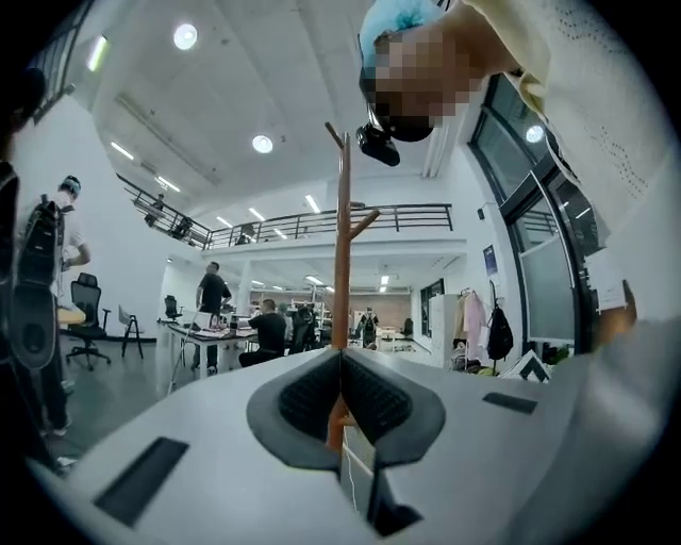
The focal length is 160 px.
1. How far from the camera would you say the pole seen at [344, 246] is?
Roughly 32.7 cm.
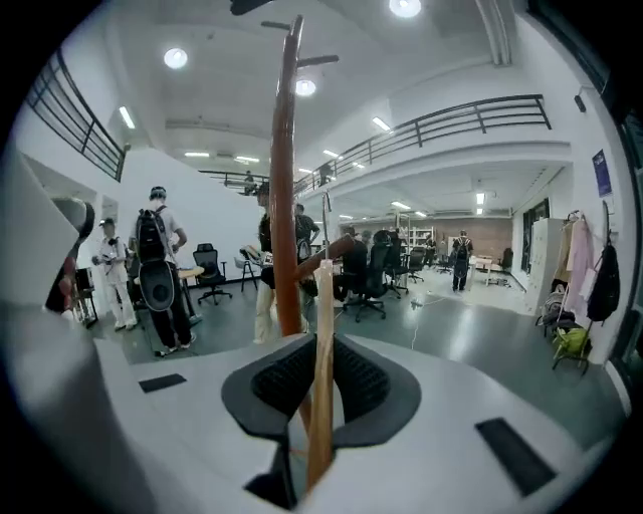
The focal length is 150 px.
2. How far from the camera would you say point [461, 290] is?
Roughly 309.3 cm.
